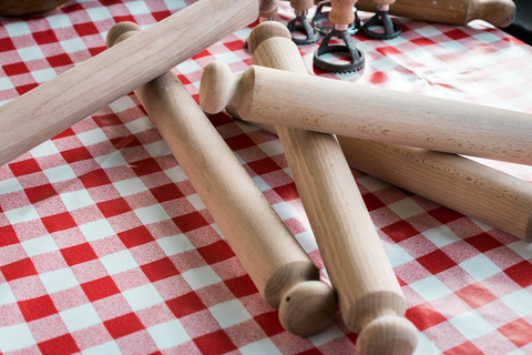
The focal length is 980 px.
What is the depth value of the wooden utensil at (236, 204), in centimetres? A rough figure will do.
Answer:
Approximately 81 centimetres.
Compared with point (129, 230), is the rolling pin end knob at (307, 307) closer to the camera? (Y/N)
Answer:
Y
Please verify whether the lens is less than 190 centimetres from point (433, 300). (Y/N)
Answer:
Y
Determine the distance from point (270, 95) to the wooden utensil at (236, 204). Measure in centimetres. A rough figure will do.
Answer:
Around 9 centimetres.
